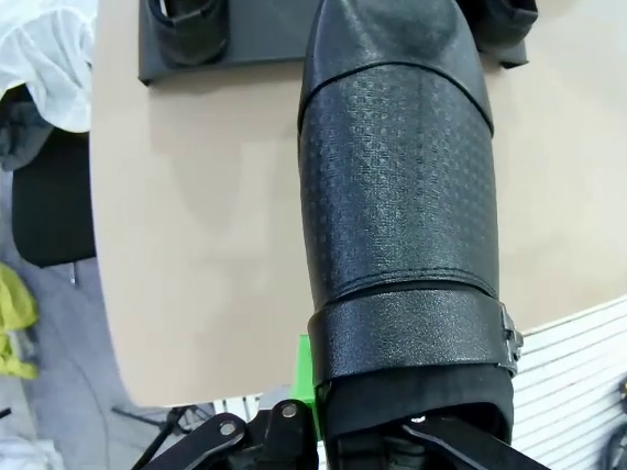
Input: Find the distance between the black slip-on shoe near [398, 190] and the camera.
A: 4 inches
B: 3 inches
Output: A
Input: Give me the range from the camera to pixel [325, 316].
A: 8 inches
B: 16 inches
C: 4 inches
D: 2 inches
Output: C
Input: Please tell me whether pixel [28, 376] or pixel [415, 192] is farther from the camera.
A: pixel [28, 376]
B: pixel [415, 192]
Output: A
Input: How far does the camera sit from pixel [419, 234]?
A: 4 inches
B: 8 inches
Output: A
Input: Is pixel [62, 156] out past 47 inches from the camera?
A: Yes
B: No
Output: B
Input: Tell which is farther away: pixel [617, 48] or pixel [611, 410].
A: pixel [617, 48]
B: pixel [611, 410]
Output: B
